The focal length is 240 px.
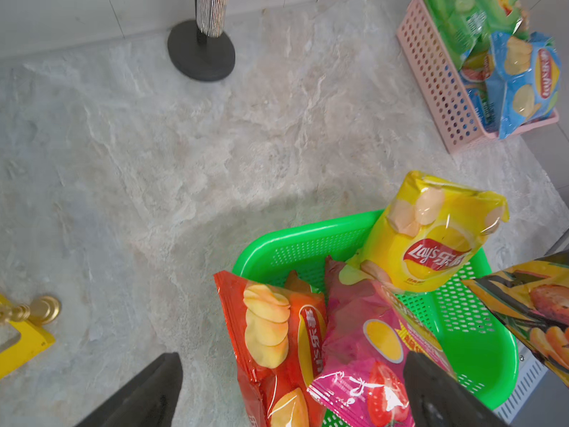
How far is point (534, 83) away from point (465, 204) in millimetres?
361

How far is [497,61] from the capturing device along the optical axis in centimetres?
43.7

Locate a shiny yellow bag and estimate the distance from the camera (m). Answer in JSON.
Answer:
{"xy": [428, 240], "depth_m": 0.277}

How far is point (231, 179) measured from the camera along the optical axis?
1.285 ft

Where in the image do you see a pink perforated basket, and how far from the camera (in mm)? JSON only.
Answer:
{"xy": [440, 84], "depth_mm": 505}

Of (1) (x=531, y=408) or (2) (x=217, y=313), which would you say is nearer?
(2) (x=217, y=313)

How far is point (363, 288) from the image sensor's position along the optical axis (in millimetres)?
276

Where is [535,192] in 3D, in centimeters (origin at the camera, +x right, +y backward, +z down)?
(61.0, -56.0, -4.8)

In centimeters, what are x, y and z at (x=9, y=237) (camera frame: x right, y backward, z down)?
(-33.8, -30.8, 2.8)

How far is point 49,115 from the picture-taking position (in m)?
0.358

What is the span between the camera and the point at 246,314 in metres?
0.188

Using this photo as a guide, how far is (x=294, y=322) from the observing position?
0.209 m

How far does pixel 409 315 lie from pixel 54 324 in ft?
1.391

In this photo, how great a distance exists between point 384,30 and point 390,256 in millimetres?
546

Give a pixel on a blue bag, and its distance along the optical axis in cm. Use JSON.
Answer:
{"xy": [529, 76], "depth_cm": 42.0}

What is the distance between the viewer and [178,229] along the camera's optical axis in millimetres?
354

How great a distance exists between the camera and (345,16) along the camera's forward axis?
21.98 inches

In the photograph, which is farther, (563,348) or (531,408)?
(531,408)

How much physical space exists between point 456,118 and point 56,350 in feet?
2.420

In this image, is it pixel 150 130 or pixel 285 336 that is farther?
pixel 150 130
